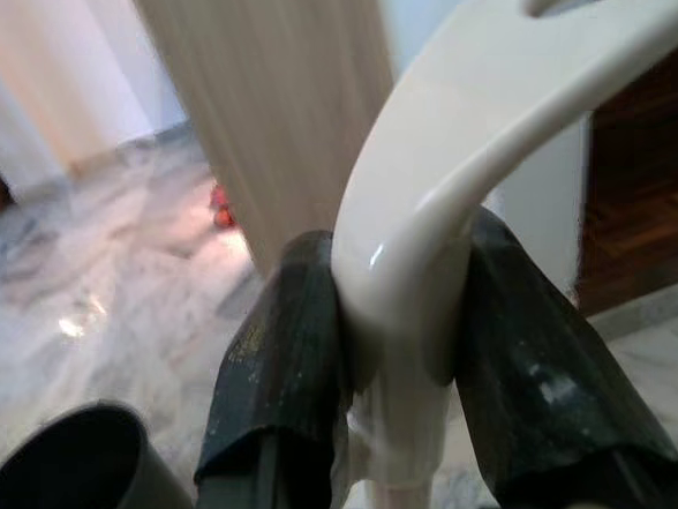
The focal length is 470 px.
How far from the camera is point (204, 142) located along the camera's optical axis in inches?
39.23

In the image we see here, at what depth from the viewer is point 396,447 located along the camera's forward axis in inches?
3.63

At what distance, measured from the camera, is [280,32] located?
915 mm

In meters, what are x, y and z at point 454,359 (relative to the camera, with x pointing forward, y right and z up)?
(0.075, 0.019, -0.017)

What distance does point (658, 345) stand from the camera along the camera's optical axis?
0.899m

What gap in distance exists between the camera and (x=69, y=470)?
845 millimetres

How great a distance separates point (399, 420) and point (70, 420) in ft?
3.033

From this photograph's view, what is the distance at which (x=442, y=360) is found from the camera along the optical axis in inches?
2.89

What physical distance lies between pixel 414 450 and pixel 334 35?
0.968m

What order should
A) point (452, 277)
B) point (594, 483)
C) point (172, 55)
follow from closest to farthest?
point (452, 277) → point (594, 483) → point (172, 55)

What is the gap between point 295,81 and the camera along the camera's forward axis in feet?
3.173

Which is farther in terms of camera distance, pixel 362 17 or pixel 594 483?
pixel 362 17

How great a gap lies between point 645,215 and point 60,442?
1.181m

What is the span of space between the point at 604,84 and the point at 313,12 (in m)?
0.940

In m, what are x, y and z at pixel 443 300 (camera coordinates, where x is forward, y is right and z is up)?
(0.064, 0.014, -0.006)

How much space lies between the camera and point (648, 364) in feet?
2.876

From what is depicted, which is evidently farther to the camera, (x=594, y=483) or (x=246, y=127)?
(x=246, y=127)

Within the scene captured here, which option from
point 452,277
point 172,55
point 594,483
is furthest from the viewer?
point 172,55

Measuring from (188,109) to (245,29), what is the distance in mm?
195

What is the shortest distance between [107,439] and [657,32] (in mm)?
975

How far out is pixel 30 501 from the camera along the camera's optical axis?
801 mm

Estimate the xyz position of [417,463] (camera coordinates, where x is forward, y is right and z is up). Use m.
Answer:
(0.100, 0.017, -0.045)

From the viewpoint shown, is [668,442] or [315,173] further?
[315,173]
